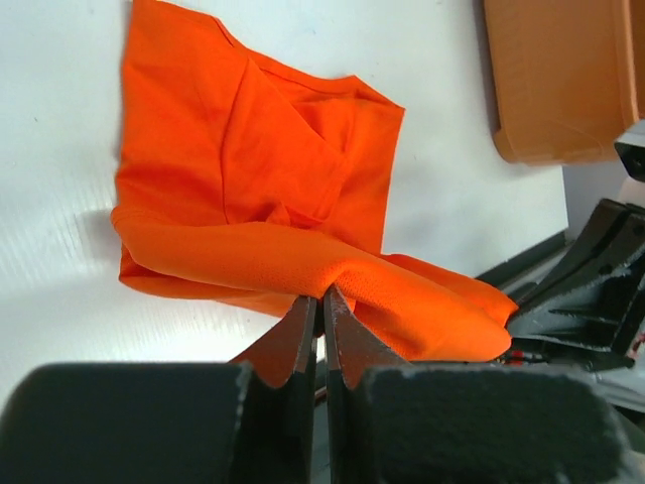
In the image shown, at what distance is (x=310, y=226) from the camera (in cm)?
35.6

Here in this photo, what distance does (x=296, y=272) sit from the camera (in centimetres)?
14.3

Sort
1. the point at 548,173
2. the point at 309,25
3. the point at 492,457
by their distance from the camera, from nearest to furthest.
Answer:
the point at 492,457, the point at 309,25, the point at 548,173

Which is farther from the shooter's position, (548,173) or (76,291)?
(548,173)

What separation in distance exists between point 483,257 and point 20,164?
50.4 centimetres

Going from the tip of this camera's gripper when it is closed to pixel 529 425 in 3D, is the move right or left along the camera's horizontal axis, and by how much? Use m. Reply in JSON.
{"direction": "right", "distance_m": 0.018}

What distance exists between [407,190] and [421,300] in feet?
0.921

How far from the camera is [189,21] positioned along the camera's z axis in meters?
0.281

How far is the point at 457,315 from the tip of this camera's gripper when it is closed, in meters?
0.091

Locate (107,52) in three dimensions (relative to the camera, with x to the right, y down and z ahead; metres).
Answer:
(-0.148, -0.132, 0.265)

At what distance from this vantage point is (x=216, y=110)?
29.2 centimetres

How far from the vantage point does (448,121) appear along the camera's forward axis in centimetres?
48.8

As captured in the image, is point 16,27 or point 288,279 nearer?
point 288,279

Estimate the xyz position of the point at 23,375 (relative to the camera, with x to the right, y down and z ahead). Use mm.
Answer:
(-186, 78, 241)

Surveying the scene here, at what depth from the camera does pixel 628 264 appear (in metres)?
0.267

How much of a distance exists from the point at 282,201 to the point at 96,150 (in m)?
0.141

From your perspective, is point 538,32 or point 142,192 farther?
point 538,32

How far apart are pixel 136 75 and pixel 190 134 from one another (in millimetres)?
51

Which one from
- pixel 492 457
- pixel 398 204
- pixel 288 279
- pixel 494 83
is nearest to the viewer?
pixel 492 457

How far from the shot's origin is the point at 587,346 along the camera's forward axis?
29.3 centimetres

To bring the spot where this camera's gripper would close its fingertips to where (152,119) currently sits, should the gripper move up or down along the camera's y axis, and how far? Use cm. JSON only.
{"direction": "up", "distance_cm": 10.7}

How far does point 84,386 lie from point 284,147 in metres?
0.311

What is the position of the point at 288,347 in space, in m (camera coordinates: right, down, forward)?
(-0.008, 0.022, 0.087)

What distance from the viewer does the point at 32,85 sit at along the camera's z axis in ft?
0.791

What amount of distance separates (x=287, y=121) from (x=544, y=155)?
367mm

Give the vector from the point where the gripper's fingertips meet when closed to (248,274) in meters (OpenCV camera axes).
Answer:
(-0.028, -0.007, 0.003)

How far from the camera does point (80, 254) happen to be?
258 millimetres
